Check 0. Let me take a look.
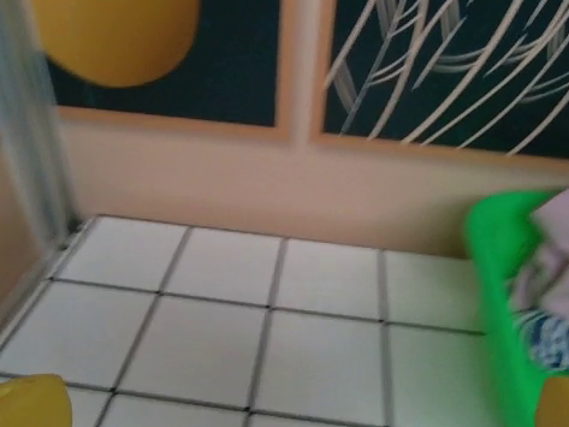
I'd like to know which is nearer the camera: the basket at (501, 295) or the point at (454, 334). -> The basket at (501, 295) is nearer the lens.
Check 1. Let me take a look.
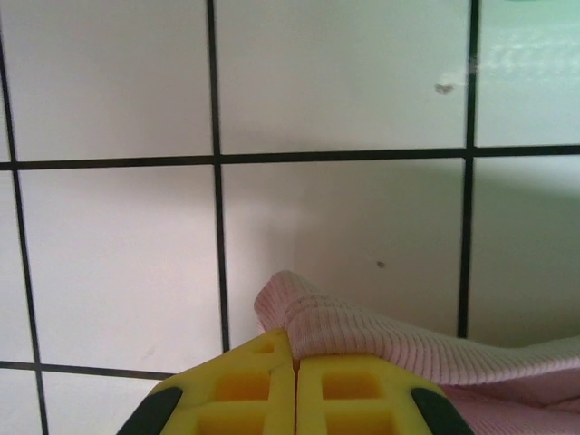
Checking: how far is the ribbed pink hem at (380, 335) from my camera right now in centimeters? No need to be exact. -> About 8 cm.
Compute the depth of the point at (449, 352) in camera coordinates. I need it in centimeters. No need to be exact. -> I'd estimate 9 cm.
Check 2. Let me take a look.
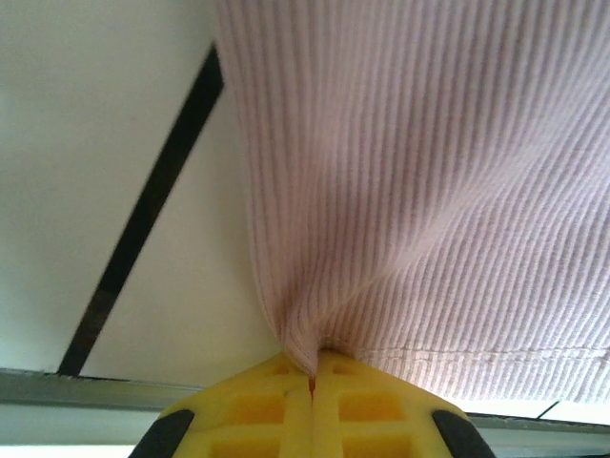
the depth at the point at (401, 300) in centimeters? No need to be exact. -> It's 8 cm away.
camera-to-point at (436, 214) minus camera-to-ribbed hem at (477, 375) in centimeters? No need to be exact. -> Approximately -4 cm.
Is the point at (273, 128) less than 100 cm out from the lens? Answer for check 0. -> yes
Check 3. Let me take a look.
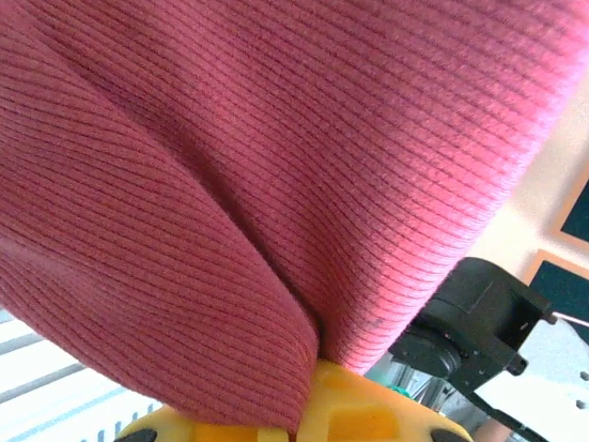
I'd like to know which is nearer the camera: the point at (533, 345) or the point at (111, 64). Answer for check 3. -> Closer: the point at (111, 64)
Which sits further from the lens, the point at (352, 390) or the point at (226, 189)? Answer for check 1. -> The point at (226, 189) is farther.
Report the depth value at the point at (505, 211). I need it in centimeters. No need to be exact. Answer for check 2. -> It's roughly 7 cm from the lens.
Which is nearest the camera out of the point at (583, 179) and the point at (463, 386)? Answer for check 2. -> The point at (583, 179) is nearer.
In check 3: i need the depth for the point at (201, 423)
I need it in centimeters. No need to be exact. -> It's about 7 cm away.
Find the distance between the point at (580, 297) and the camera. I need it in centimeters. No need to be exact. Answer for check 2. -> The camera is 9 cm from the point at (580, 297).
